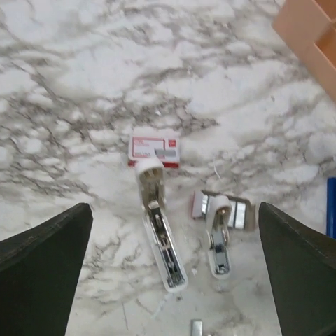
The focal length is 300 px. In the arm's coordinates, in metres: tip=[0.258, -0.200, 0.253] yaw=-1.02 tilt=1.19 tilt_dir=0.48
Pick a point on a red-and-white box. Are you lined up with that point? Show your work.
Red-and-white box: pixel (154, 148)
Going straight down, the gripper lands at: (145, 247)
Offset right in the picture ≈ 0.006 m
Offset up in the picture ≈ 0.126 m
Picture right, in the arm's axes = (cos(yaw), sin(yaw)) = (cos(-1.02), sin(-1.02)) = (0.523, -0.852)
Picture up, in the arm's axes = (-sin(yaw), cos(yaw)) = (0.852, 0.523)
Move = offset right * picture right + offset up * picture up = 0.006 * (0.523, -0.852) + 0.126 * (0.852, 0.523) = (0.110, 0.061) m
New position = tip + move = (0.258, -0.200) + (0.110, 0.061) = (0.368, -0.139) m
Distance to move = sqrt(0.110^2 + 0.061^2) = 0.126 m
Lined up (within 0.02 m)? 0.126 >= 0.02, so no
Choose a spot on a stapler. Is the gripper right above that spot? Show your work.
Stapler: pixel (164, 241)
Going straight down, the gripper lands at: (145, 247)
Offset right in the picture ≈ 0.021 m
Offset up in the picture ≈ 0.004 m
Picture right, in the arm's axes = (cos(yaw), sin(yaw)) = (cos(-1.02), sin(-1.02)) = (0.523, -0.852)
Picture up, in the arm's axes = (-sin(yaw), cos(yaw)) = (0.852, 0.523)
Move = offset right * picture right + offset up * picture up = 0.021 * (0.523, -0.852) + 0.004 * (0.852, 0.523) = (0.014, -0.016) m
New position = tip + move = (0.258, -0.200) + (0.014, -0.016) = (0.272, -0.216) m
Distance to move = sqrt(0.014^2 + (-0.016)^2) = 0.021 m
Lined up (within 0.02 m)? 0.021 >= 0.02, so no
